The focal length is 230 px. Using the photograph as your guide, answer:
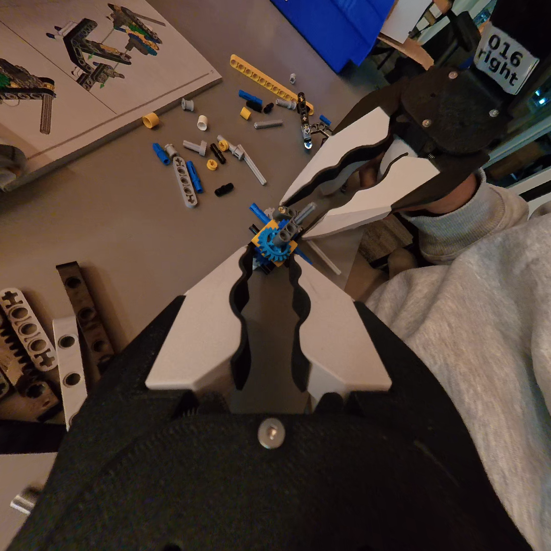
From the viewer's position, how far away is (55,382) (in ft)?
0.322

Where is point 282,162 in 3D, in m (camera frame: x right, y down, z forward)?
(0.007, -0.110, 0.224)

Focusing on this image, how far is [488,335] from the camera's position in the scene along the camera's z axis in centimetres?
15.4

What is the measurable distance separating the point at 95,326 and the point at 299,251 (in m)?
0.130

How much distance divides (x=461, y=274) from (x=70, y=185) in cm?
28.5

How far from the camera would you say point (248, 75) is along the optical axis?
24.0cm

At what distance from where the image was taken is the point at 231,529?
0.038 m

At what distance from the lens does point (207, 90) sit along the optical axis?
0.669 feet

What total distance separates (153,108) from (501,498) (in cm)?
29.9

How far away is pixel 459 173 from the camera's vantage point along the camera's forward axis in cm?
15.6

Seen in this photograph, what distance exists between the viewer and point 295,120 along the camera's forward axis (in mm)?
258

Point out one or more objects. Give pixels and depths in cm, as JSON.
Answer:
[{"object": "grey beam", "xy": [184, 182], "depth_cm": 16.2}, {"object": "small gear assembly", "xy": [273, 243], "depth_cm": 13.7}, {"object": "open instruction booklet", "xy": [89, 74], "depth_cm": 15.0}, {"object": "grey sweater", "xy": [462, 328], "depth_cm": 15.3}, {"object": "long yellow beam", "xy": [262, 80], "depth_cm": 24.5}]

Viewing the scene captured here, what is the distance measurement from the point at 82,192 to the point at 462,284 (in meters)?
0.269

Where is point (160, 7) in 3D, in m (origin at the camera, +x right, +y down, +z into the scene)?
(-0.104, -0.242, 0.209)

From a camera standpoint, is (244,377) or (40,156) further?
(40,156)

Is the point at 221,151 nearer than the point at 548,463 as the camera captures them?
No

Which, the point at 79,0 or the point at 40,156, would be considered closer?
the point at 40,156

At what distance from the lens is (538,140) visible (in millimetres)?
3062
